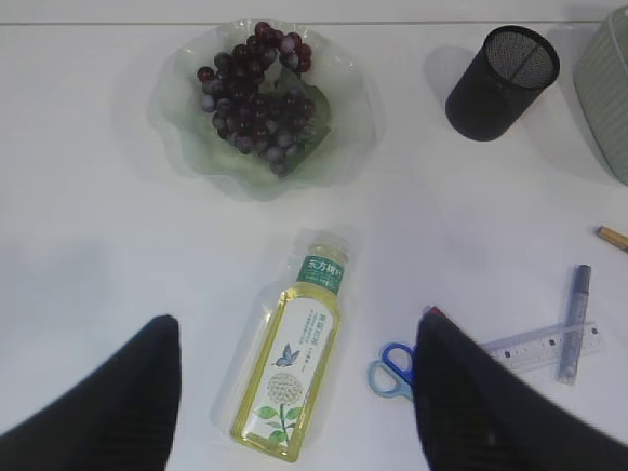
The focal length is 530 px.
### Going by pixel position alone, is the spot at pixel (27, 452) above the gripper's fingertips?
No.

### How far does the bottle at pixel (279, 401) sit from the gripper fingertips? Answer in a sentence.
The separation between the fingertips and the bottle at pixel (279, 401) measures 0.333 metres.

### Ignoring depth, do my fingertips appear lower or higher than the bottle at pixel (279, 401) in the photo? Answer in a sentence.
In the photo, the fingertips appear higher than the bottle at pixel (279, 401).

